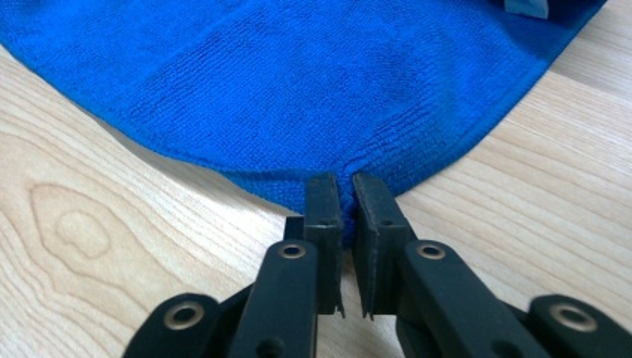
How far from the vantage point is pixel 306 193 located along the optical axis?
8.8cm

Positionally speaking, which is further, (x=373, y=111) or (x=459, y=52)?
(x=459, y=52)

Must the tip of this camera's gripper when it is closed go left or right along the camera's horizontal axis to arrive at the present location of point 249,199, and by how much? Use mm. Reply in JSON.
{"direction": "left", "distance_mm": 33}

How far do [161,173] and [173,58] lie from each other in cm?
5.6

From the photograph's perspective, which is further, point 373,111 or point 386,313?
point 373,111

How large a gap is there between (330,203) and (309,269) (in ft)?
0.074

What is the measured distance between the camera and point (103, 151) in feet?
0.435

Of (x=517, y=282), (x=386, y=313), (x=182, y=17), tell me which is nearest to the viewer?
(x=386, y=313)

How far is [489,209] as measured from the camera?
0.379 feet

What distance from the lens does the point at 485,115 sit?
121mm

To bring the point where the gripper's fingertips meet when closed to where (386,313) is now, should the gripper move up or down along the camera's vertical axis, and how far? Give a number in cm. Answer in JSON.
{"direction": "down", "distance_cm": 2.6}

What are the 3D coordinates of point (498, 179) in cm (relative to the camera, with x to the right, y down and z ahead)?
(6.9, 0.0, 12.1)

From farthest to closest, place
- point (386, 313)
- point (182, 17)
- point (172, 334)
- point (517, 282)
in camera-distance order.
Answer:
point (182, 17), point (517, 282), point (386, 313), point (172, 334)

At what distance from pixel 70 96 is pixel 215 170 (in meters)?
0.082

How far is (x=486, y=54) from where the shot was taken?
143mm

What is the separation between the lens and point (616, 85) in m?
0.144

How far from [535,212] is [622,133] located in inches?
2.26

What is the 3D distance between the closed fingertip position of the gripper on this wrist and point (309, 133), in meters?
0.025

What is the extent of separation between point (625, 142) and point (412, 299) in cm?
12.7

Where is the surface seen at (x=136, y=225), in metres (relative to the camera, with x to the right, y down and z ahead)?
(-0.064, 0.017, 0.116)

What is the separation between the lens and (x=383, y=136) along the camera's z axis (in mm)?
109

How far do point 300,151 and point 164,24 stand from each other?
11.3 cm

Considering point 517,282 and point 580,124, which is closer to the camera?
point 517,282

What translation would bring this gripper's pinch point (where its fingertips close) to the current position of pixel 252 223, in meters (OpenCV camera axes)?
(-0.031, 0.009, 0.003)

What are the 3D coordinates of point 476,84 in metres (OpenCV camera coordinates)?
(0.065, -0.038, 0.131)

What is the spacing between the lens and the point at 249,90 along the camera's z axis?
13.1 centimetres

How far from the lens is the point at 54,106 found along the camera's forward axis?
5.72 inches
